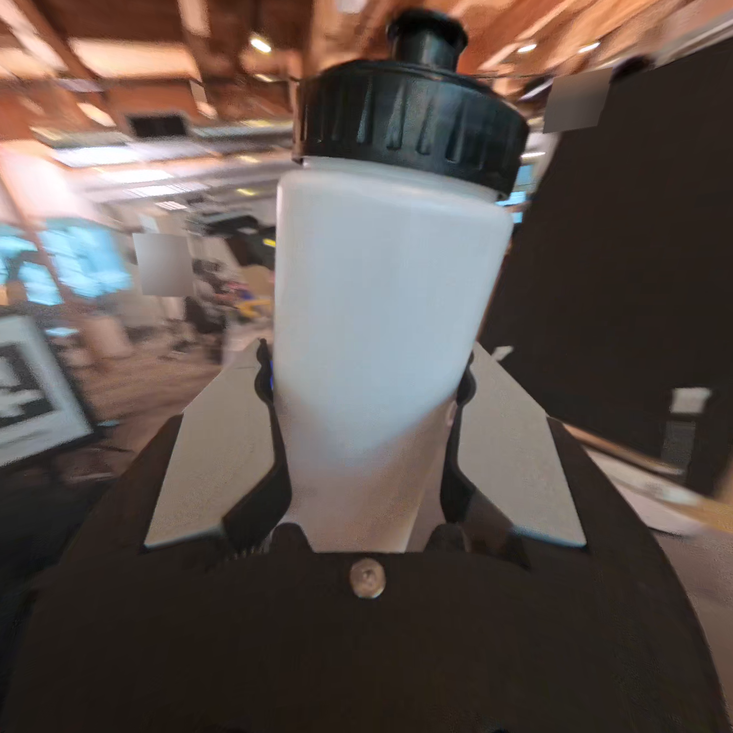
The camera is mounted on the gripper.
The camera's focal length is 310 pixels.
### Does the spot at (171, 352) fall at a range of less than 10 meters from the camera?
Yes

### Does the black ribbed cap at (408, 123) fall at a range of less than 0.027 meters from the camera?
No

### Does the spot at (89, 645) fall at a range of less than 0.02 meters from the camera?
No

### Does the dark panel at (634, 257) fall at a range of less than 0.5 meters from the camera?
Yes

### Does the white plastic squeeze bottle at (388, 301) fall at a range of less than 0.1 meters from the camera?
Yes

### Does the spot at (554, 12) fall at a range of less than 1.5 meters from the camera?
No

